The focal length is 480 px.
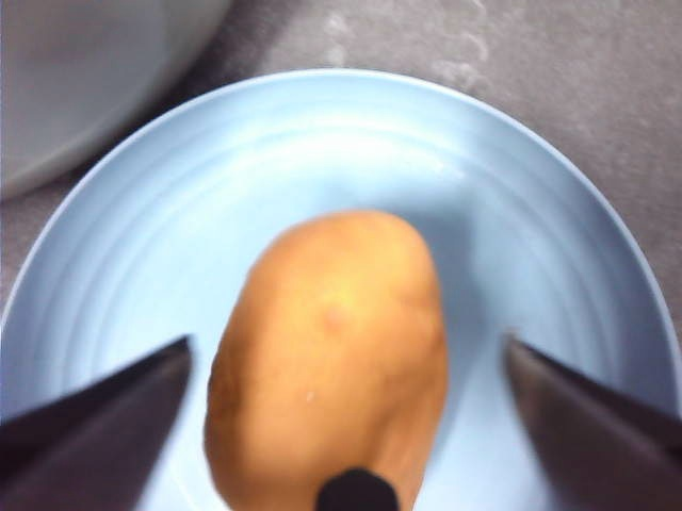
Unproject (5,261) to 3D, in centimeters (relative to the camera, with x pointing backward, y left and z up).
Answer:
(-18.3, 13.1, -0.3)

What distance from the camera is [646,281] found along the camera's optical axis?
13.7cm

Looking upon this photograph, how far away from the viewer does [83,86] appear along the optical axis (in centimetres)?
15.9

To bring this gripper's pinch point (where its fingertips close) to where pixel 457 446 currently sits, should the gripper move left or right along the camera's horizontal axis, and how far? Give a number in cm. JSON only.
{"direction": "right", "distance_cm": 3.4}

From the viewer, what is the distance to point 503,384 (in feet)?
0.336

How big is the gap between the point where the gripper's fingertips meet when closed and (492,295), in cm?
5.6

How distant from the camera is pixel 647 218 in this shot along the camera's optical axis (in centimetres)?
16.5

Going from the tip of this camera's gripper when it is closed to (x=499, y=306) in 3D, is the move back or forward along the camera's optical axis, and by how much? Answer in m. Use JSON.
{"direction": "forward", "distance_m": 0.025}

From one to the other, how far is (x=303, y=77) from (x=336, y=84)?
0.036ft

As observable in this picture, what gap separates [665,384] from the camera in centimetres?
13.3

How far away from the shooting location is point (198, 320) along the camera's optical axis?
0.548 ft

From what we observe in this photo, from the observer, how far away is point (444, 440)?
15.3cm

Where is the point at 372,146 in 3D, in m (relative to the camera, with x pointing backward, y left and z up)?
(-0.169, -0.008, 0.038)

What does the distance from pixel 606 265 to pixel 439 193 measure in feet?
0.186

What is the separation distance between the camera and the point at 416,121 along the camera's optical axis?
163 millimetres

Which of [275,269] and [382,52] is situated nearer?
[275,269]

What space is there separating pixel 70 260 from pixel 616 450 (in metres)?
0.163

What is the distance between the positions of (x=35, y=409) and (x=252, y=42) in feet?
0.528

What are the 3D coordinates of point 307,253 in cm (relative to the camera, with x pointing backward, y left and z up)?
(-11.5, 1.0, 0.0)

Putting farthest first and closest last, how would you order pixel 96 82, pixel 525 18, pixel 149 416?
pixel 525 18 > pixel 96 82 > pixel 149 416

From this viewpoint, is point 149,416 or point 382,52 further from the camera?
point 382,52

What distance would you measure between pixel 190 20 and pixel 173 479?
0.132m

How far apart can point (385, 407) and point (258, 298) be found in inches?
1.52

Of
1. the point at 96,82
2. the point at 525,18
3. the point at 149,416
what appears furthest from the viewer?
the point at 525,18

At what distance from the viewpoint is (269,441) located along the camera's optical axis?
105mm

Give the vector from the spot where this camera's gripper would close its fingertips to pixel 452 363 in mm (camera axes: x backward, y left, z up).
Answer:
(-23, -34, -10)

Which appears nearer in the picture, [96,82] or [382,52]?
[96,82]
